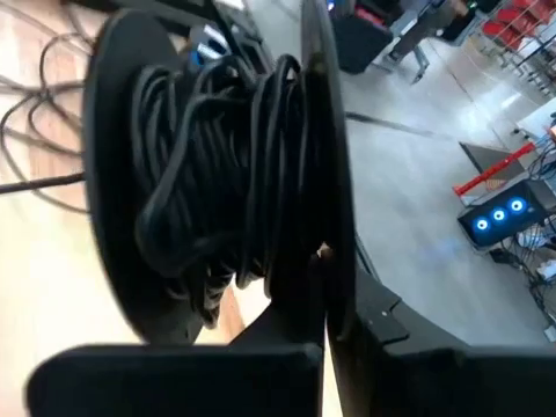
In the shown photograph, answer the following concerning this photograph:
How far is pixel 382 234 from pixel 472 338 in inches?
28.27

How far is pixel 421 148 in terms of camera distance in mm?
2868

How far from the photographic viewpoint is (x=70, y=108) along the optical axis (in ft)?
1.034

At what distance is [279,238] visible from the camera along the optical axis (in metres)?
0.090

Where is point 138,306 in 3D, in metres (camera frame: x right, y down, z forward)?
(-0.033, 0.023, 0.089)

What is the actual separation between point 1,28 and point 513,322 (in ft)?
8.953

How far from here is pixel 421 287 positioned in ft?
6.263

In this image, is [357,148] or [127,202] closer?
[127,202]

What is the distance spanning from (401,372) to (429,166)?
2974 millimetres

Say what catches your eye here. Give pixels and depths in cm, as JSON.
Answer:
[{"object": "black reel", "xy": [209, 174], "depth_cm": 9.0}]

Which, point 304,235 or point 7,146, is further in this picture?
point 7,146

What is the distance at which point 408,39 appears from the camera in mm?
3169

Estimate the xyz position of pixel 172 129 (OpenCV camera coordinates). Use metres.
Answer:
(-0.026, -0.019, 0.091)

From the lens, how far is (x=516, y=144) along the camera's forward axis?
14.876 ft

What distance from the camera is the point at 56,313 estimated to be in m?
0.231

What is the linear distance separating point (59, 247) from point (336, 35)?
266.3 cm

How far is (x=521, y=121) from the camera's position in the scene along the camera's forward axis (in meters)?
4.946

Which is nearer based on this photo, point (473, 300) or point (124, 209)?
point (124, 209)
